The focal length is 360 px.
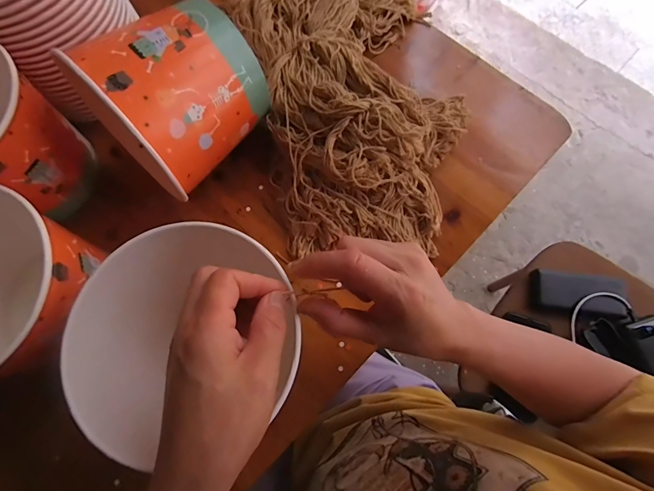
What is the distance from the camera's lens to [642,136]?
45.47 inches

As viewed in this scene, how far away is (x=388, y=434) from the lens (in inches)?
15.65

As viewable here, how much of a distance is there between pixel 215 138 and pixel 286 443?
30.6cm

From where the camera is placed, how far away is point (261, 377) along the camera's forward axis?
0.641ft

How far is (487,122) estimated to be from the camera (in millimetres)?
424

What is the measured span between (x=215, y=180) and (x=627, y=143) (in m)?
1.336

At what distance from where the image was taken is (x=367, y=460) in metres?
0.347

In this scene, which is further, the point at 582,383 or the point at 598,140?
the point at 598,140

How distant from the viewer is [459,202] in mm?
401

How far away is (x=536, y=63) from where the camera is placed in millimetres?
1211

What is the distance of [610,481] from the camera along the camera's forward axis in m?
0.221

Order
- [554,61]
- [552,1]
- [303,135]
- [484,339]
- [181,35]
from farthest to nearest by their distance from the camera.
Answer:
[552,1] > [554,61] > [303,135] > [181,35] > [484,339]

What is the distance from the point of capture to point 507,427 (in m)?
0.344

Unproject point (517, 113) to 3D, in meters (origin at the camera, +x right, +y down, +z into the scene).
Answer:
(0.226, -0.157, 0.424)

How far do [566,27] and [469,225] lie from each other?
1.542 metres

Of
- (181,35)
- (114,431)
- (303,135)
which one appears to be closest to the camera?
(114,431)

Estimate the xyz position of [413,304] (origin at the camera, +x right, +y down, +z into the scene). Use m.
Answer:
(0.054, 0.037, 0.223)

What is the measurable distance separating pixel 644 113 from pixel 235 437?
5.143ft

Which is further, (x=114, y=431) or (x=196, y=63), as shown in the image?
(x=196, y=63)

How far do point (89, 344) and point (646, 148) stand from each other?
153.3 cm

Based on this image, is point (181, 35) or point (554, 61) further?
point (554, 61)

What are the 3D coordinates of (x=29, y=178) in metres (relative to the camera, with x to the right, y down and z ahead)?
(-0.286, -0.064, 0.343)

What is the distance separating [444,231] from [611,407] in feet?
0.679
